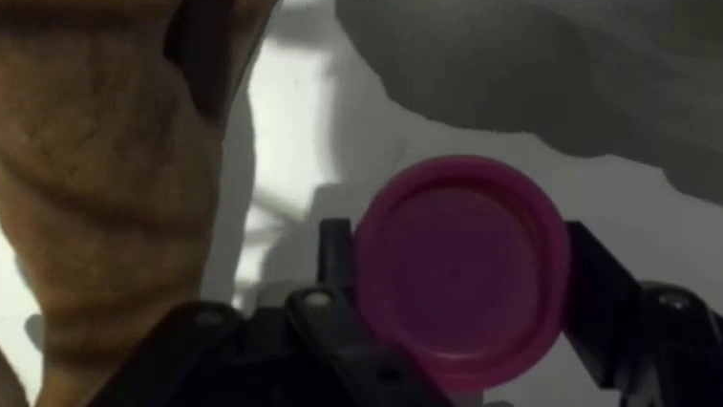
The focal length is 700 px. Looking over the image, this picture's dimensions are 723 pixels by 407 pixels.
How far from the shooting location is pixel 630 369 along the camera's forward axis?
127 millimetres

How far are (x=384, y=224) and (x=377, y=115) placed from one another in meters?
0.078

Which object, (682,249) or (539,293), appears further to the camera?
(682,249)

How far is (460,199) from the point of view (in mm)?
161

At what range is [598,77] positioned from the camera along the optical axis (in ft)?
0.776

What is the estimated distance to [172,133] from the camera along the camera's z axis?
166 millimetres

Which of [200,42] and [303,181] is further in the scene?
[303,181]

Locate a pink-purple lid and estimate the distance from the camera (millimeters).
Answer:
(461, 277), 157 millimeters

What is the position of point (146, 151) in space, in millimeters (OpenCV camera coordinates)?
(-49, -12, 158)

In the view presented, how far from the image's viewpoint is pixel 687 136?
0.238 metres

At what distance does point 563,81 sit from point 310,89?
84 millimetres

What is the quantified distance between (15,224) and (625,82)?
18.9cm

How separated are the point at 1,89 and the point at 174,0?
4.4 centimetres

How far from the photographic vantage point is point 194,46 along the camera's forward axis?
0.635 feet

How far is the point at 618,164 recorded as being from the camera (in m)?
0.242

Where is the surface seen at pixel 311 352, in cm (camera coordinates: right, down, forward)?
(-0.8, 2.3, 11.0)

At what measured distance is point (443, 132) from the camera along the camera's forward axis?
9.29 inches

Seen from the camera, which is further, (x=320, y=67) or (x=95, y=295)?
(x=320, y=67)
